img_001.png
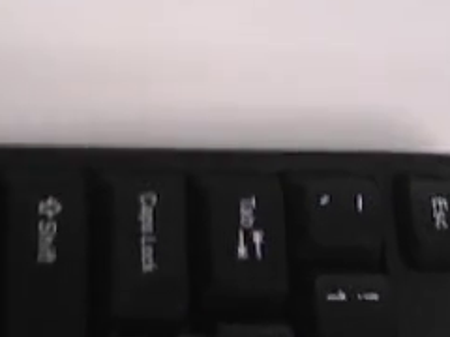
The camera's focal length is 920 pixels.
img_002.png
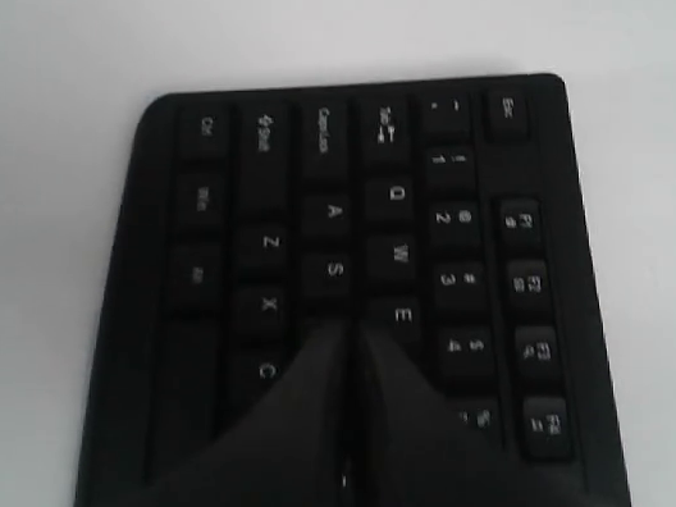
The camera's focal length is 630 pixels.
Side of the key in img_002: left.
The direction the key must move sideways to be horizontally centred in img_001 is right.
